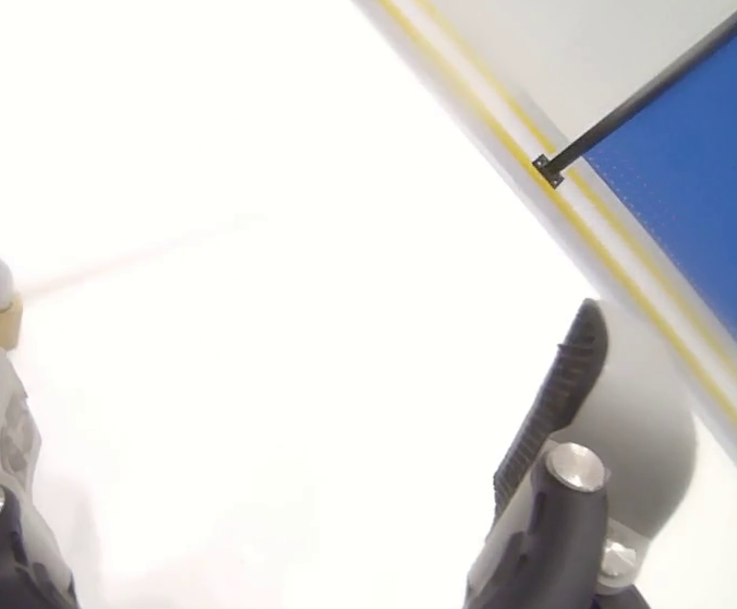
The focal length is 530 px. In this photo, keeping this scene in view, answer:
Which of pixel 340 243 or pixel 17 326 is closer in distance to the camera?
pixel 17 326

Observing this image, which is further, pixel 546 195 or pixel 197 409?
pixel 546 195

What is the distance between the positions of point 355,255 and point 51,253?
0.174 metres

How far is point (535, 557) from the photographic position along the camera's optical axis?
7.1 centimetres

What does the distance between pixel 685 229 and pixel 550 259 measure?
1881 millimetres

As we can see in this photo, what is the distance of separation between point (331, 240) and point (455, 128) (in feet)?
0.728

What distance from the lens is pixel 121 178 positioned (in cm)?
25.0

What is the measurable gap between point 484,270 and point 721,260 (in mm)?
2017

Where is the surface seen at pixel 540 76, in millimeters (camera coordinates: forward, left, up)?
(2070, -629, 845)

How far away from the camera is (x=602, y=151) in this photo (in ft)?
6.798

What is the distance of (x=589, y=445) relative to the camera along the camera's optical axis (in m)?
0.083

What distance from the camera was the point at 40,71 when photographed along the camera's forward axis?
25.0cm

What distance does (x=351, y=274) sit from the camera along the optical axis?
1.043 ft

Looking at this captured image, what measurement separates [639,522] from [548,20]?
7.347 feet

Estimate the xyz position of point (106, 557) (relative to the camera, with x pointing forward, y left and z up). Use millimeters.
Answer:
(173, 94, -91)

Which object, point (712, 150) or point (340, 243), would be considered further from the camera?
point (712, 150)

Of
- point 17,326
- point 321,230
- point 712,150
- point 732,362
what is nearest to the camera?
point 17,326

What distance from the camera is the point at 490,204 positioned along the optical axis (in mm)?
455

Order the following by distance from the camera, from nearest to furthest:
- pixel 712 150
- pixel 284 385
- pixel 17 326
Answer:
pixel 17 326 → pixel 284 385 → pixel 712 150

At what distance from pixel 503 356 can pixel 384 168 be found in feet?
0.517

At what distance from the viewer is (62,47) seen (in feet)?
0.873

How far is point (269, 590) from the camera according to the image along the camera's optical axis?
203mm

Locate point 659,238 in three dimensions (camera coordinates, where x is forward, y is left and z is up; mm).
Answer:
(2111, -1074, 243)
